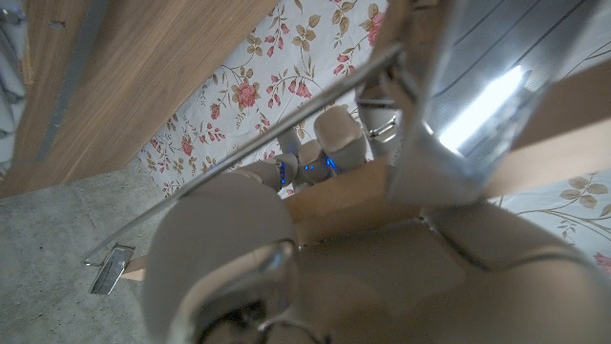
Could you estimate how far the spot at pixel (x=169, y=149) is from the camera?
Answer: approximately 72.6 cm
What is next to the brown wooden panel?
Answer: A floral-patterned surface
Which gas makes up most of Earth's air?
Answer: Nitrogen
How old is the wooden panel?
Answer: Can't tell from the photo
What's the distance from my viewpoint to the spot at pixel (x=266, y=29)?
Answer: approximately 46.2 cm
What's the distance from my viewpoint to the flowered cloth at (x=315, y=38)?
Answer: approximately 42.7 cm
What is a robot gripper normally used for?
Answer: Grasping and holding objects
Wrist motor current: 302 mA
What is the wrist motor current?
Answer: 302 mA
